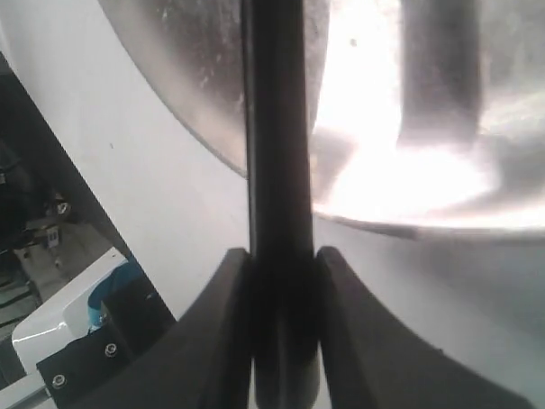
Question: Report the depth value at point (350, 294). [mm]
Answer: 93 millimetres

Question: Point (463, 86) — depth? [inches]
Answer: 3.7 inches

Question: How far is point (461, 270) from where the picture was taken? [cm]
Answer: 11.4 centimetres

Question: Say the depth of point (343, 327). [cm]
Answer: 8.2 centimetres

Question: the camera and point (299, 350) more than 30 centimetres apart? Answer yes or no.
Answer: no

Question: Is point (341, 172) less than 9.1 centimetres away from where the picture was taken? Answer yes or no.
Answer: no

